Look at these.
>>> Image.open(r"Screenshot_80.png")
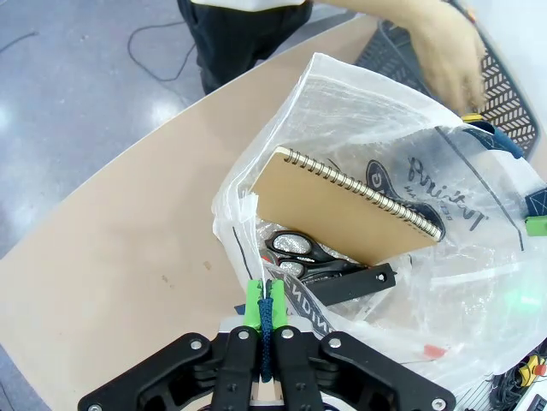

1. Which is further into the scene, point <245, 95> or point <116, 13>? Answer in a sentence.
The farther one is point <116, 13>.
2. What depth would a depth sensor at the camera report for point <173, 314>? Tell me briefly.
0.379 m or so.
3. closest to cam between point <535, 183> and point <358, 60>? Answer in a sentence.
That would be point <535, 183>.
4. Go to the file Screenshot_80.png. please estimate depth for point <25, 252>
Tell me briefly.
Somewhere near 0.343 m.
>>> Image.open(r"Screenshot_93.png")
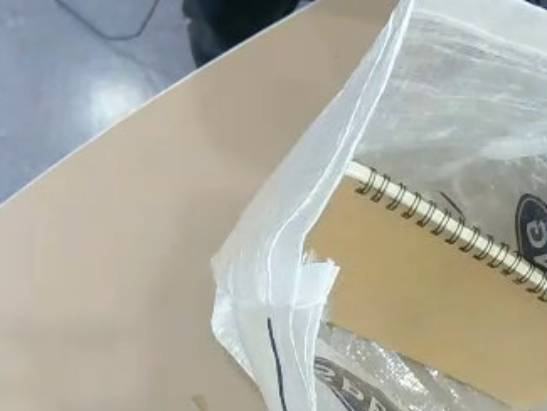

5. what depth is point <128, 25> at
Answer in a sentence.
The depth is 1.361 m.
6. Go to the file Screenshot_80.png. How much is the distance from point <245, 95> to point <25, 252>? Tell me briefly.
0.396 m
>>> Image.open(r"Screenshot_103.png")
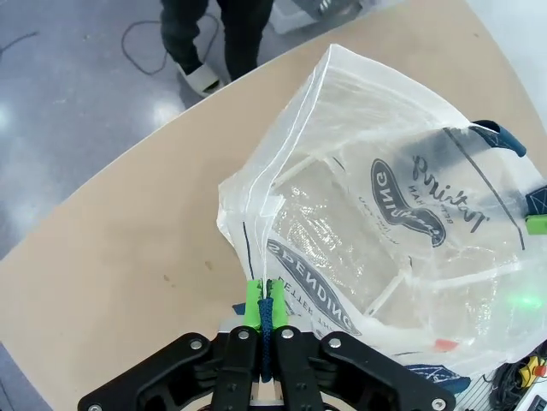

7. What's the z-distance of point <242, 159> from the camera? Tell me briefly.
Looks like 0.409 m.
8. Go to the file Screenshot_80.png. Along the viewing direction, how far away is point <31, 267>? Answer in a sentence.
I'd say 0.343 m.
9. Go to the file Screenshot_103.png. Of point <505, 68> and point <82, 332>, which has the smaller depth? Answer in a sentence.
Point <82, 332> is the nearer one.
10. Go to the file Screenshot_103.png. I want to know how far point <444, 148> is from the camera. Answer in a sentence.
Its depth is about 0.231 m.
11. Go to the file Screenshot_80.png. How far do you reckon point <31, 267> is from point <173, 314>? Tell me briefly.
About 0.225 m.
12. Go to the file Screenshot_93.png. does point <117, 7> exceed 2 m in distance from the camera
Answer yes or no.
No
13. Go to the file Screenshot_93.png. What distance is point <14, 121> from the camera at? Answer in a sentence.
The depth is 1.295 m.
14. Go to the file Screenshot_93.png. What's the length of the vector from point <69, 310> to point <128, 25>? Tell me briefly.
Close to 1.106 m.
